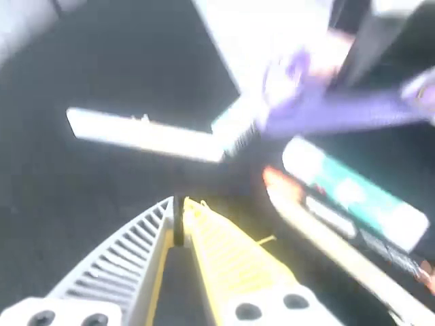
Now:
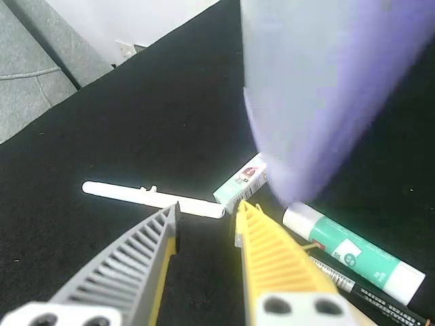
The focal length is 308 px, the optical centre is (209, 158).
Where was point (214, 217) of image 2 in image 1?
[213, 161]
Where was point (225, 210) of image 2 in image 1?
[225, 152]
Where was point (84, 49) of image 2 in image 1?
out of view
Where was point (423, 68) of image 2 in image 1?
out of view
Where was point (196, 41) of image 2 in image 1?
out of view
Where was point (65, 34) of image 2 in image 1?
out of view
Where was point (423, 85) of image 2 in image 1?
out of view
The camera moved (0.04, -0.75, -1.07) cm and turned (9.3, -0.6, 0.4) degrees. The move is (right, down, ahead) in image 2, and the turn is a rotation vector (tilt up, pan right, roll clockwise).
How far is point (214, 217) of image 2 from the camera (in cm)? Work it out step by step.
Same point in image 1: (213, 161)
Lens distortion: small
Corrected for the turn = (213, 161) rotated by (-9.3, 0.6, -0.4) degrees = (217, 211)
Shift in y = 211 - 217 = -6 px, too small to triangulate
Depth ≈ 25.0 cm
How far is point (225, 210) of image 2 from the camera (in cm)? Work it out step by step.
Same point in image 1: (225, 152)
Lens distortion: small
Corrected for the turn = (225, 152) rotated by (-9.3, 0.6, -0.4) degrees = (229, 202)
Shift in y = 202 - 210 = -8 px, too small to triangulate
Depth ≈ 24.4 cm
